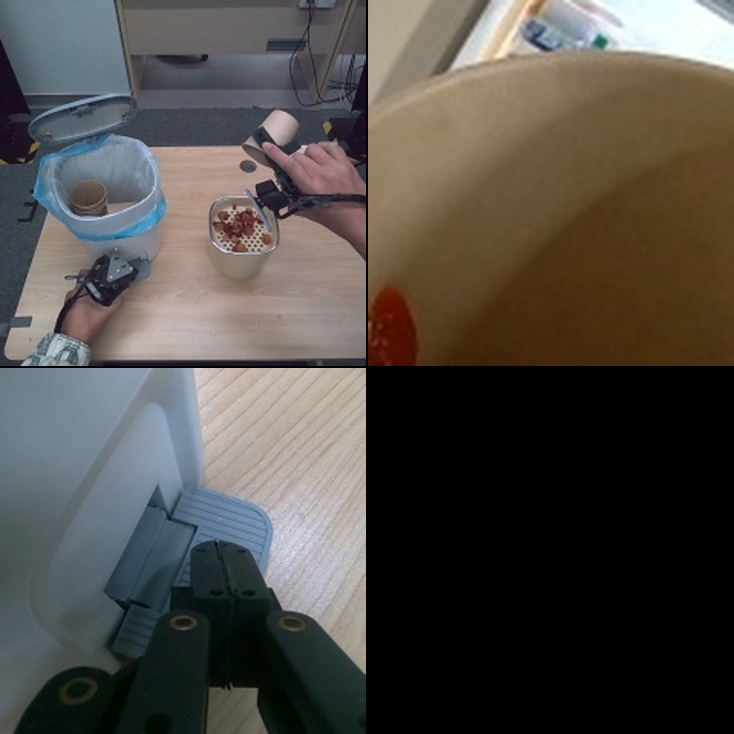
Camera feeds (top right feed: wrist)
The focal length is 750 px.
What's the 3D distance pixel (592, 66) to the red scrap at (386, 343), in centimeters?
The red scrap at (386, 343) lies at a distance from pixel (592, 66) of about 4.7cm.

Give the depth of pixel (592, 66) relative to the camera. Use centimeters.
Along the camera's viewing axis, pixel (592, 66) is 9.7cm out.

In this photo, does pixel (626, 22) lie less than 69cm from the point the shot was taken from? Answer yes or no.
no

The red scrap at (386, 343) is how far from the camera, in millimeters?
In this image, the depth of the red scrap at (386, 343) is roughly 102mm.

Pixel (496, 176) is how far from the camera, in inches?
Along the camera's viewing axis, pixel (496, 176) is 4.1in out.

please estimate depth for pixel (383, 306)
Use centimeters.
The camera is separated from pixel (383, 306) by 9.8cm.

